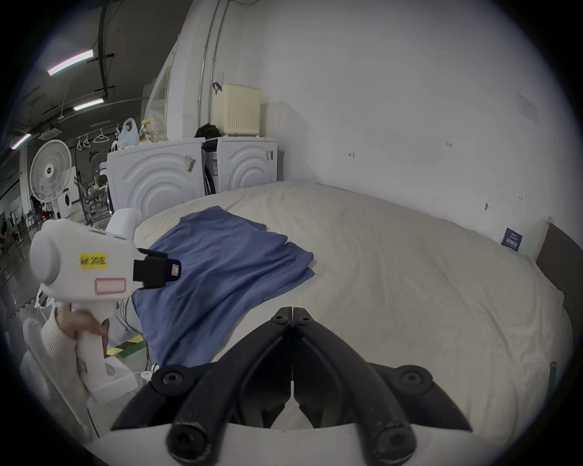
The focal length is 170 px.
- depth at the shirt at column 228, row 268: 32.8 cm.
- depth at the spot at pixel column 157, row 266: 18.1 cm.
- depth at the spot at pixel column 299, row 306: 27.4 cm.
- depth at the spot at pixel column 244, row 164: 112.0 cm.
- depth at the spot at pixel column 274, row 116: 136.8 cm.
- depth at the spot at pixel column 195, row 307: 24.8 cm.
